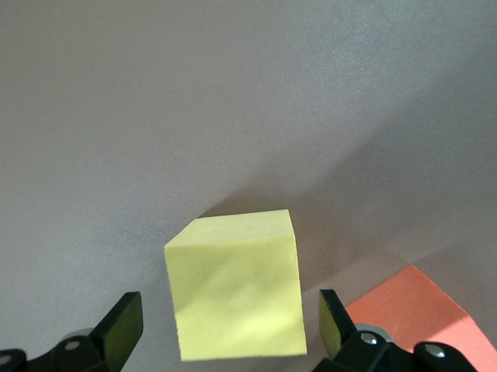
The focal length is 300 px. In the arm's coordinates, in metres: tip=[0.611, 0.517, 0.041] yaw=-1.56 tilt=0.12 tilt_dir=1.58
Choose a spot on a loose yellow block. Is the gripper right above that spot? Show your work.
Loose yellow block: pixel (237, 283)
Where the gripper would land: (230, 296)
Gap right in the image ≈ 0.007 m
Gap up in the image ≈ 0.017 m
Image right, in the arm's axes = (cos(yaw), sin(yaw)) = (cos(-1.56), sin(-1.56)) = (0.011, -1.000)
Image up, in the arm's axes = (-sin(yaw), cos(yaw)) = (1.000, 0.011)
Move = gap right * image right + gap up * image up = 0.007 * (0.011, -1.000) + 0.017 * (1.000, 0.011) = (0.017, -0.007) m
Target = tip + move = (0.611, 0.517) + (0.017, -0.007) = (0.628, 0.510) m
Distance to move = sqrt(0.017^2 + (-0.007)^2) = 0.018 m
Lined up (within 0.02 m)? 0.018 < 0.02, so yes
